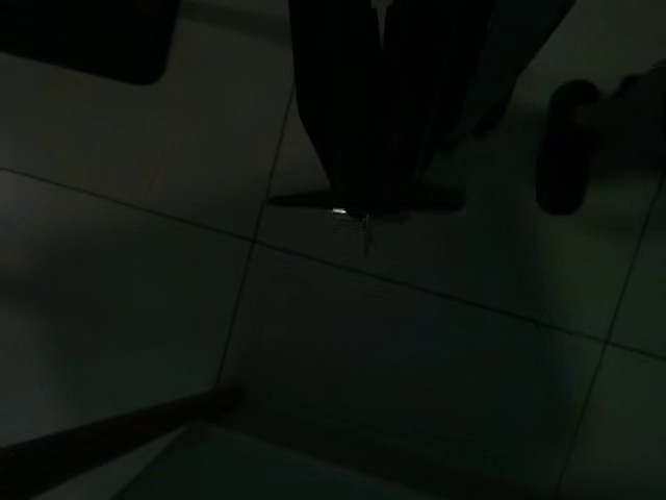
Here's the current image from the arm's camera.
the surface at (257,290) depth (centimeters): 72.7
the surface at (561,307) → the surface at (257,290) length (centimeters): 50.3
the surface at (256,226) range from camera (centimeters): 72.0
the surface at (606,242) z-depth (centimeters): 63.5
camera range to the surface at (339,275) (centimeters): 69.6
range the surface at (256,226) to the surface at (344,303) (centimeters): 20.3
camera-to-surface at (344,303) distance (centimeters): 69.9
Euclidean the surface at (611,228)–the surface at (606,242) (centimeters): 2.2
